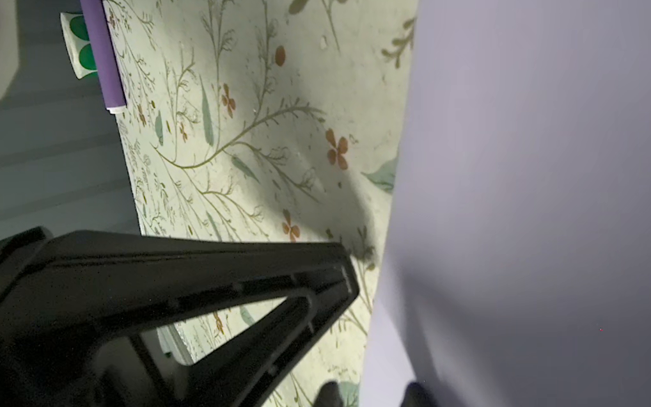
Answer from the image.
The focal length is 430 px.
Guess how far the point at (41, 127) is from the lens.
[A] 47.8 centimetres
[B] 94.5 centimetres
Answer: A
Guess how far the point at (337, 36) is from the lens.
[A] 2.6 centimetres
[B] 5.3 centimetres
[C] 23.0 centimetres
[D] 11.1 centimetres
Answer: D
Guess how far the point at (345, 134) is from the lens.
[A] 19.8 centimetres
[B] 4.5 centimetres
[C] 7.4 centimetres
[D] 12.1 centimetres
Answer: D
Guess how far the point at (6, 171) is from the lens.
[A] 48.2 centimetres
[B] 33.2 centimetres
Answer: A
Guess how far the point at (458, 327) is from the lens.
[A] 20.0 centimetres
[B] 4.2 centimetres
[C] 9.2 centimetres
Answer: C
